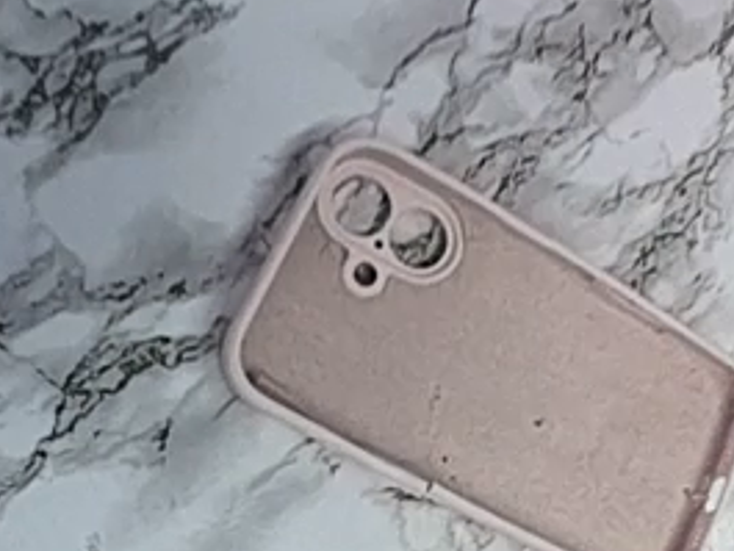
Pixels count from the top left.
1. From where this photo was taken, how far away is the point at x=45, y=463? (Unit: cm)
Maybe 21.2 centimetres.
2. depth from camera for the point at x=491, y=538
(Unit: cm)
Somewhere near 24.6 centimetres.
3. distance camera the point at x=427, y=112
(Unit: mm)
Somewhere near 258 millimetres.
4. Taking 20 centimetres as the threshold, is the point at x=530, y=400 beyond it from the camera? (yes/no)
yes
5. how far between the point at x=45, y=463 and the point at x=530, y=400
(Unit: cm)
About 12.8 centimetres apart.
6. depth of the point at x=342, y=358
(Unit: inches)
Roughly 9.3 inches.
